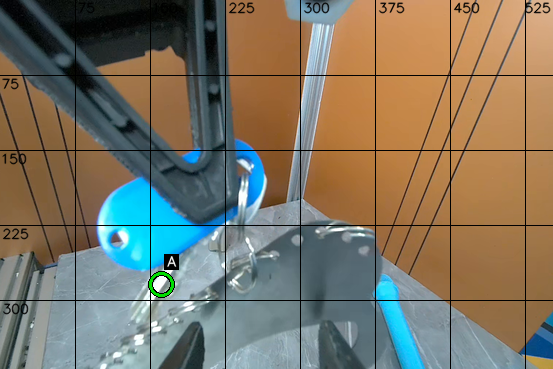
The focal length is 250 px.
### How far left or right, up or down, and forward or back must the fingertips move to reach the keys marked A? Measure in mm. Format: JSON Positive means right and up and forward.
{"right_mm": -27, "up_mm": 34, "forward_mm": -10}

